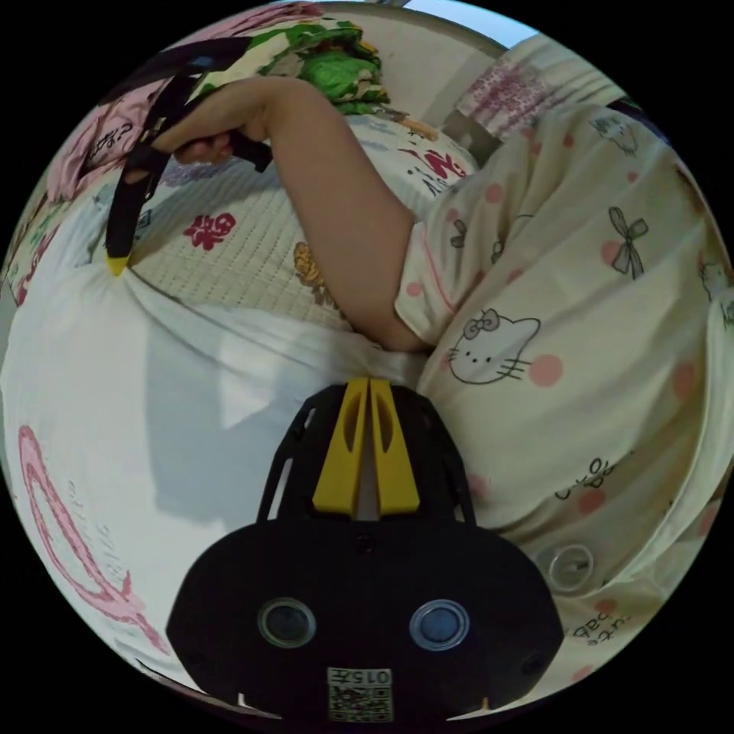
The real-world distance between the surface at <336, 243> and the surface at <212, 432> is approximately 16.9 cm.
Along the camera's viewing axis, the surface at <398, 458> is 7.6 cm out.
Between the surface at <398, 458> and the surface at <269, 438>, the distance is 10.1 cm.
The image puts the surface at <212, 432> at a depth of 11.8 cm.
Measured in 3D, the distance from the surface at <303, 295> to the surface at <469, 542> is 18.2 cm.
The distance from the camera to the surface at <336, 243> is 15.6 cm.
